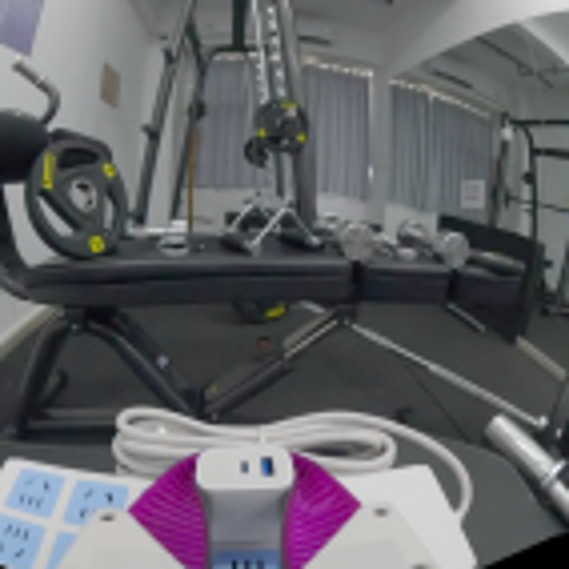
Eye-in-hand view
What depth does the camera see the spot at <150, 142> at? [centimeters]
around 182 cm

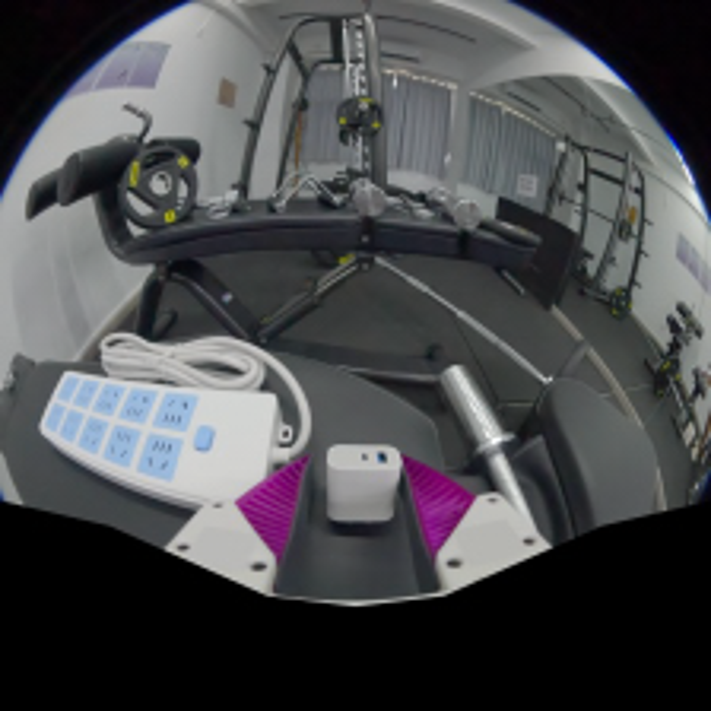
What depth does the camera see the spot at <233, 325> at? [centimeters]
around 80 cm

